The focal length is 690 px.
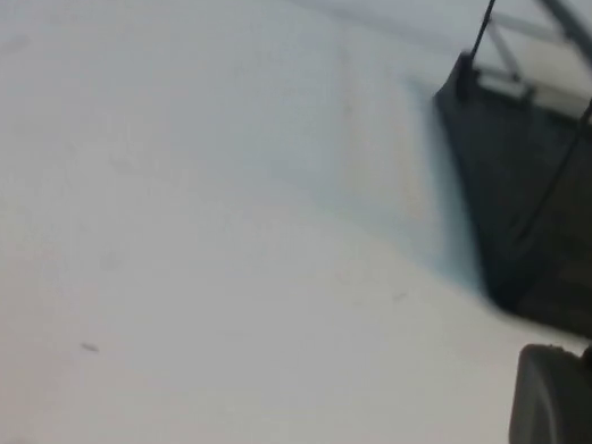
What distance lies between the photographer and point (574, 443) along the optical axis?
3.33 inches

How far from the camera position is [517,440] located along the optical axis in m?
0.114

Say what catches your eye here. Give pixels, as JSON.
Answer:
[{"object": "rack", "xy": [589, 218]}]

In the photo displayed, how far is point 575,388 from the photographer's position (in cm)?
9.8

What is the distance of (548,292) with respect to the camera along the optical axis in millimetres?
365

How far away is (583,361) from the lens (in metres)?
0.109
